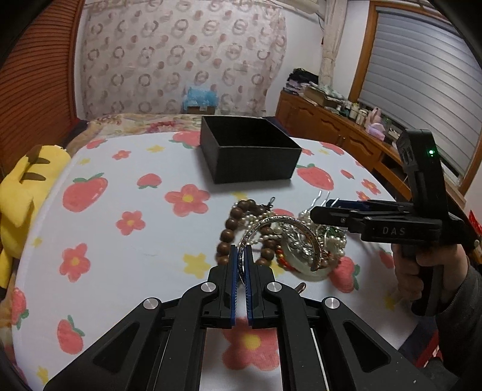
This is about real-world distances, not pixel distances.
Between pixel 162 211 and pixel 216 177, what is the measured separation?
0.279ft

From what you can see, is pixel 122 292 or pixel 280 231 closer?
pixel 122 292

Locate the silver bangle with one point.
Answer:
(283,237)

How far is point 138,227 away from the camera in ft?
0.583

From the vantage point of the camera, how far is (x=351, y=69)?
4.440ft

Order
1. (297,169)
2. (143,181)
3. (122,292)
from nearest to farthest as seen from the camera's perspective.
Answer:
(122,292) → (143,181) → (297,169)

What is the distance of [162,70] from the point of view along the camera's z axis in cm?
144.7

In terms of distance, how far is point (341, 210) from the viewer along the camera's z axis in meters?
0.164

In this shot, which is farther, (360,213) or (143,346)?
(360,213)

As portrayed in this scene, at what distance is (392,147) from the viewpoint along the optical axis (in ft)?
3.714

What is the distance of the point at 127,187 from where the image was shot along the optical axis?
0.217 meters

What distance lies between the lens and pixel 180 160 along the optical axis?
281 mm

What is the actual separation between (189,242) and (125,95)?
214.9 cm

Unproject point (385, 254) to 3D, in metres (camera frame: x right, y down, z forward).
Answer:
(0.214, 0.075, 0.207)

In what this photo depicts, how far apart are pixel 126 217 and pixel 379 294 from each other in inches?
12.36

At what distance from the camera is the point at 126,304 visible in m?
0.117

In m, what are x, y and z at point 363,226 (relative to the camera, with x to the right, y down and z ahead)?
(0.103, 0.018, 0.131)

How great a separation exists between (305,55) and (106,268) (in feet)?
8.751
